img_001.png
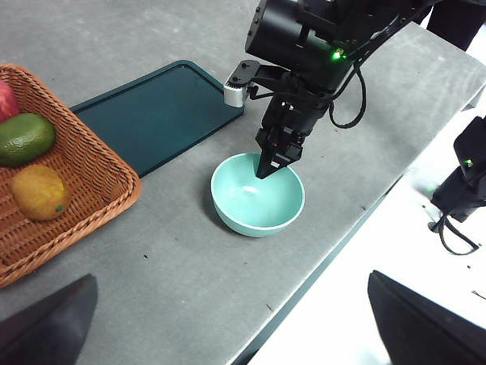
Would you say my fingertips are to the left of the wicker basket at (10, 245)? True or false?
False
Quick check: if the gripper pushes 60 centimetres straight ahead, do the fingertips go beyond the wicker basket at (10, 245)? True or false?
True
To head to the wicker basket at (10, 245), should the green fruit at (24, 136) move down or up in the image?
Down
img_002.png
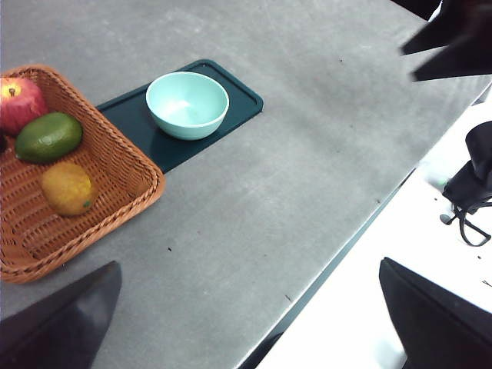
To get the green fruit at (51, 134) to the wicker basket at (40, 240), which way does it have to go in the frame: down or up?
Down
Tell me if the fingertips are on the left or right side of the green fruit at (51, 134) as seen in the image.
Right
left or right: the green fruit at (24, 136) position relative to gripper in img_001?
Left
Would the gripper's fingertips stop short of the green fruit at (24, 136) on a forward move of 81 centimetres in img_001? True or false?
False
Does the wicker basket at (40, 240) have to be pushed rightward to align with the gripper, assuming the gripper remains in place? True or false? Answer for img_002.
True
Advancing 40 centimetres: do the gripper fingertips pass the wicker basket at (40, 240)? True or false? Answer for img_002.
True
